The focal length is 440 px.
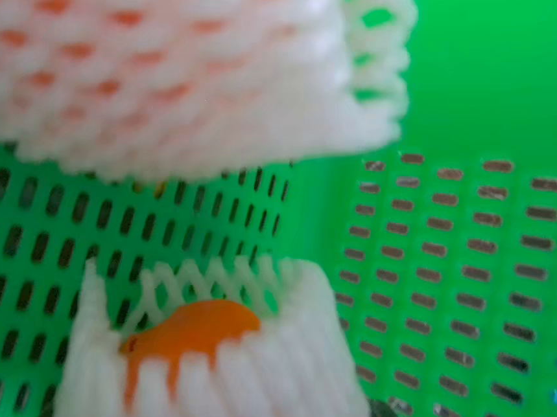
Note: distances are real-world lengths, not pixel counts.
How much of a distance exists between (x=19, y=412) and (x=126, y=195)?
0.058 metres

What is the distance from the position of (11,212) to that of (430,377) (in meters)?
0.118

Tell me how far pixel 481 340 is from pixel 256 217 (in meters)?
0.070

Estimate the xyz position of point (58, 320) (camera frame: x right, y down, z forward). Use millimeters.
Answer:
(-58, 27, 109)

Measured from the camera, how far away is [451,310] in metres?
0.129

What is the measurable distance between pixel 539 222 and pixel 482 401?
45 millimetres

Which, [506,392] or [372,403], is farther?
[506,392]

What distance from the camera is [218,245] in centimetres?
13.9

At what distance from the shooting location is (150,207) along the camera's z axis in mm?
122

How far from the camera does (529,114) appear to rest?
0.125m

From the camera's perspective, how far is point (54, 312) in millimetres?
108

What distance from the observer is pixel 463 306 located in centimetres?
12.8

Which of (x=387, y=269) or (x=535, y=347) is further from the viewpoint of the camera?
(x=387, y=269)

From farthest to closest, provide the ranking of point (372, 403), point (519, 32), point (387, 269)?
1. point (387, 269)
2. point (519, 32)
3. point (372, 403)

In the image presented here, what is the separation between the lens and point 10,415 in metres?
0.104

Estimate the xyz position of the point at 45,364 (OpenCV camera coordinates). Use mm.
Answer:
(-61, 38, 108)

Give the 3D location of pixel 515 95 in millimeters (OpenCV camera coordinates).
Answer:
(62, -29, 126)

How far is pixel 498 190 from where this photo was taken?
0.421ft

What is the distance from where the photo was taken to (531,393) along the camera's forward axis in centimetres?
11.6

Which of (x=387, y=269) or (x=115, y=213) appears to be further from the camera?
(x=387, y=269)

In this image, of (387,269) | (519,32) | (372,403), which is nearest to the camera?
(372,403)

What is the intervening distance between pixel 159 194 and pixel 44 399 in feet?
0.194
